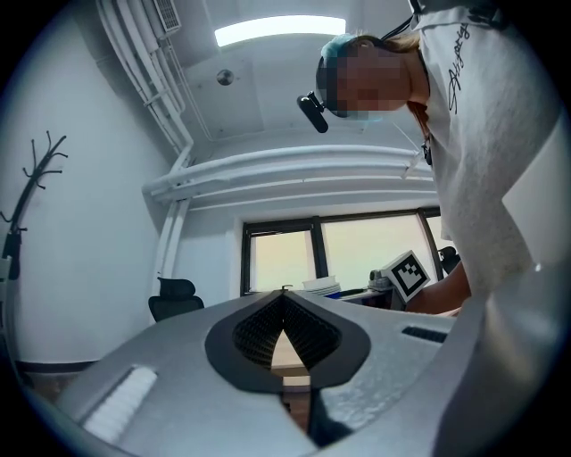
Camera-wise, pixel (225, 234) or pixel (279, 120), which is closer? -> Pixel (225, 234) is the nearer one.
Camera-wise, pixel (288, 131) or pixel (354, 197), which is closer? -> Pixel (354, 197) is the nearer one.
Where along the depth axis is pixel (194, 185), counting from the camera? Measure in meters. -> Roughly 1.29 meters from the viewpoint.
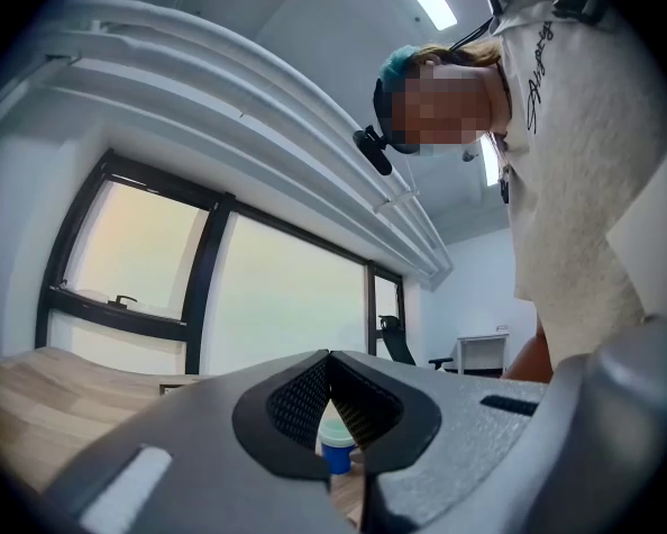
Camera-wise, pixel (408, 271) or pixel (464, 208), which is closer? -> Pixel (408, 271) is the nearer one.
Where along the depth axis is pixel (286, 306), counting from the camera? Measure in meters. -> Roughly 1.26 meters from the viewpoint.
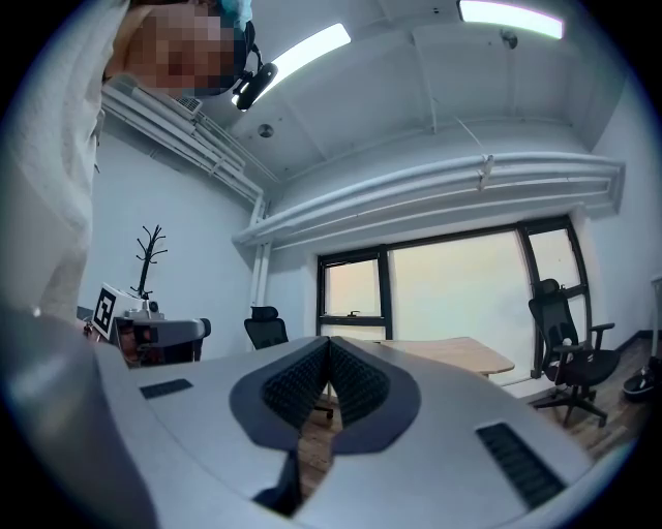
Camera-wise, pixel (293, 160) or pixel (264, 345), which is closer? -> Pixel (264, 345) is the nearer one.
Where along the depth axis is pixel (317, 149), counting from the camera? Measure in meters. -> Roughly 2.11 meters from the viewpoint.
